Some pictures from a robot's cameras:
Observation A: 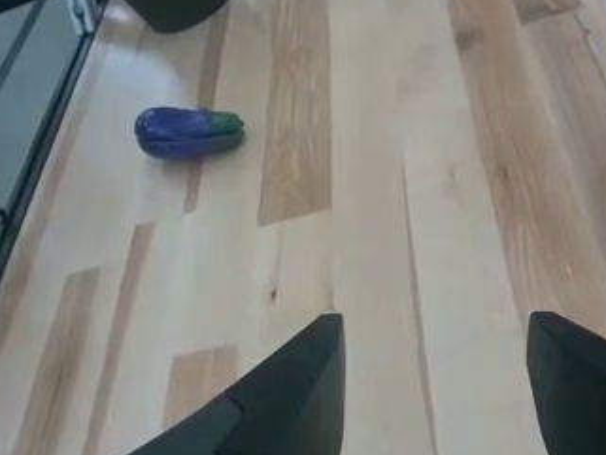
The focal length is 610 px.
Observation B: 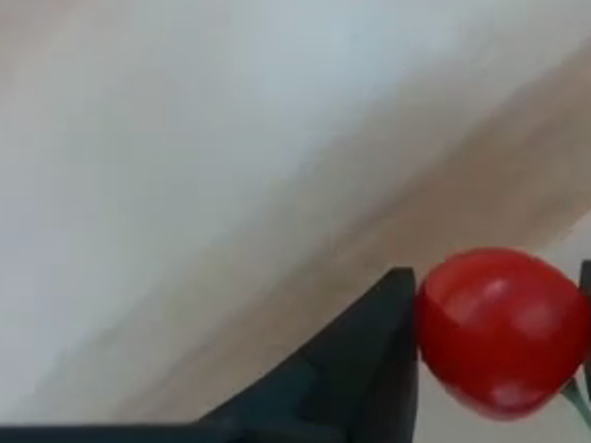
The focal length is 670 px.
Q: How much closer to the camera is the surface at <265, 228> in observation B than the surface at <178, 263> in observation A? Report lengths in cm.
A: 23.7 cm
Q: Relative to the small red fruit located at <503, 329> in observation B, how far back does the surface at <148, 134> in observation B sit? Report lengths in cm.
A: around 4.7 cm
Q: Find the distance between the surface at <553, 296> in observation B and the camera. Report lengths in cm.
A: around 8.7 cm
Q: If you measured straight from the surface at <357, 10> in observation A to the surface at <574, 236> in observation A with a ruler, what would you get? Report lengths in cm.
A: around 26.3 cm
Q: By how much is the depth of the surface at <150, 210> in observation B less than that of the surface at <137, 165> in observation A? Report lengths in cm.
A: 31.1 cm
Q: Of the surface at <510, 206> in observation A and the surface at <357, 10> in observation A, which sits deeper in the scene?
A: the surface at <357, 10> in observation A
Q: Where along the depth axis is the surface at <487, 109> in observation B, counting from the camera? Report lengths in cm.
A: around 12.4 cm
